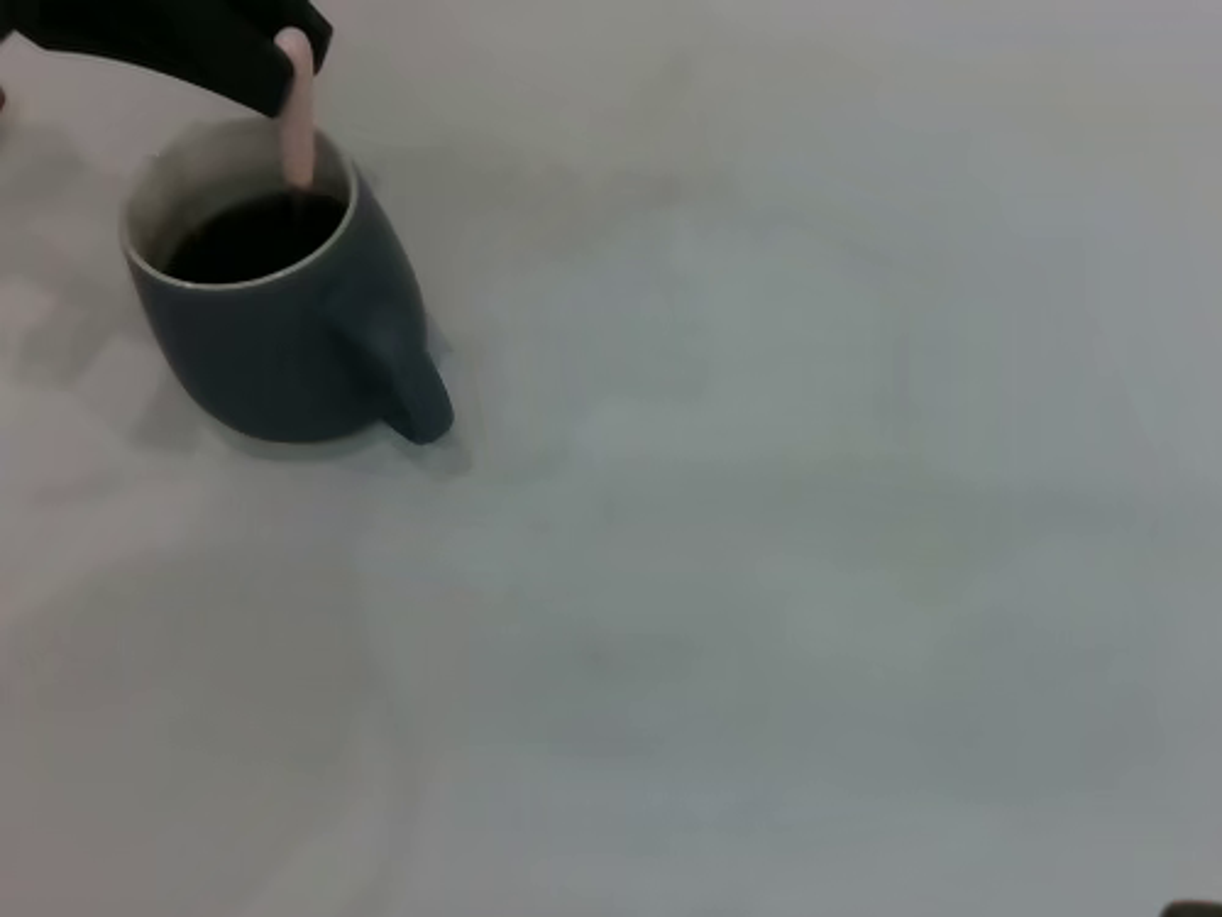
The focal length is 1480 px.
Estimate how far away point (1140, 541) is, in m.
0.555
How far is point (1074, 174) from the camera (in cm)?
64.6
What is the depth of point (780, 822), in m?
0.501
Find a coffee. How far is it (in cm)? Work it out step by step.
Location: (270, 233)
Edges: (167, 274), (344, 204)
Span in pixels = sqrt((344 - 167)^2 + (274 - 204)^2) = 190 px
Actual span ≈ 6.8 cm
Distance from the camera = focal length * actual span / span in pixels = 1480 * 6.8 / 190 = 53.0 cm
